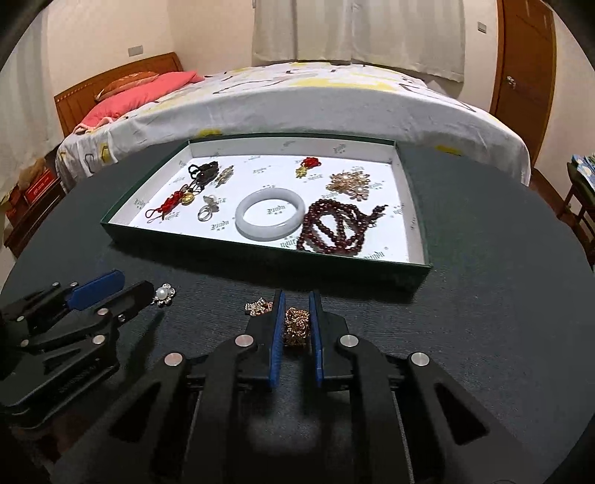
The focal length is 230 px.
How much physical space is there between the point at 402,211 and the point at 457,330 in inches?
5.20

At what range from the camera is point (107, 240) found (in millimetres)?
227

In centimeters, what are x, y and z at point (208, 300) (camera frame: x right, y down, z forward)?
(-7.0, 4.7, 16.6)

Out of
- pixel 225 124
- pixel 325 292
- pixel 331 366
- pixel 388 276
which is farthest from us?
pixel 225 124

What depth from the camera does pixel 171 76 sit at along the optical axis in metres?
1.09

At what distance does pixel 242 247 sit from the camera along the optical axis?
156mm

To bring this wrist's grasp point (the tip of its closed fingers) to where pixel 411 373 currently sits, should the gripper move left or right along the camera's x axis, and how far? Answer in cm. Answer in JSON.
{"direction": "right", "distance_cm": 3.5}

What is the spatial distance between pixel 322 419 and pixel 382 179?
0.848 feet

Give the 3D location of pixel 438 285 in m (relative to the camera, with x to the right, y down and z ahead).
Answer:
(0.117, 0.038, 0.162)

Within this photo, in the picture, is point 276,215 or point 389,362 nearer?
point 389,362

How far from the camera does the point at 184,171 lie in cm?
32.1

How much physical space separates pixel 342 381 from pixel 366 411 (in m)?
0.02

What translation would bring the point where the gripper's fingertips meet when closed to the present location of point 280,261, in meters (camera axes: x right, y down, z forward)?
(-0.013, -0.021, 0.030)

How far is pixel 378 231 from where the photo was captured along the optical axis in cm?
20.4

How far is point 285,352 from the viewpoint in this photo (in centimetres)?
13.7

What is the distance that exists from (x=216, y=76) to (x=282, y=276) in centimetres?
180.7

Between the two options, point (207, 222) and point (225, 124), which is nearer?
point (207, 222)

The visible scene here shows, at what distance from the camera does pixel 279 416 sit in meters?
0.11

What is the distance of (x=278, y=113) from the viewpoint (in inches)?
18.10

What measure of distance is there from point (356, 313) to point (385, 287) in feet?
0.09

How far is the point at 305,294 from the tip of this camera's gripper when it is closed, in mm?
38

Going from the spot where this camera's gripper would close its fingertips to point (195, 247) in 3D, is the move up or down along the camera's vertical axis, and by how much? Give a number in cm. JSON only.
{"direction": "up", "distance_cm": 3.1}

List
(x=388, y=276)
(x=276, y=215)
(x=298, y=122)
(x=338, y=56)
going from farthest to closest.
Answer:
(x=338, y=56) > (x=298, y=122) > (x=276, y=215) > (x=388, y=276)

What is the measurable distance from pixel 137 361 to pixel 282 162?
0.945 ft

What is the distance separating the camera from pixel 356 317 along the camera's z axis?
0.15 metres

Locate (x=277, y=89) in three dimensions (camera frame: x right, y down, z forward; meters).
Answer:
(-0.046, -0.344, 0.441)
